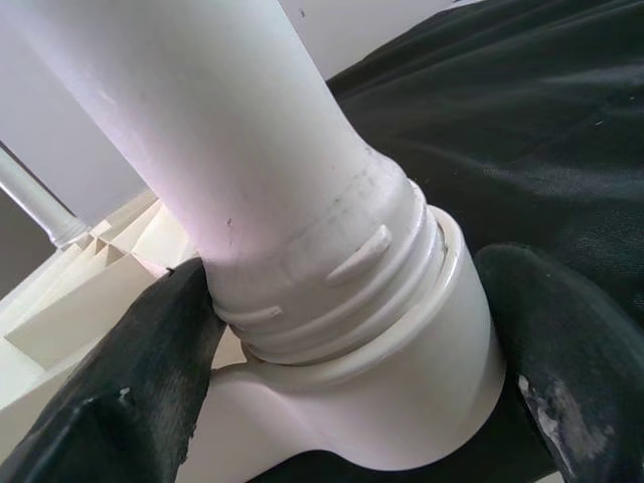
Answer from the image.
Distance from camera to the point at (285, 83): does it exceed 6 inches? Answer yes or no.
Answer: no
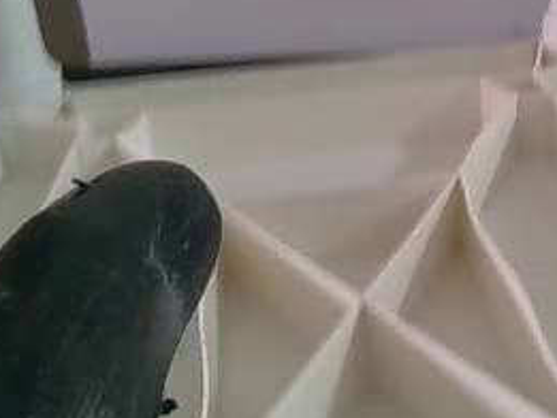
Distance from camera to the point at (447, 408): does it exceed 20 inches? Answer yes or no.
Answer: no
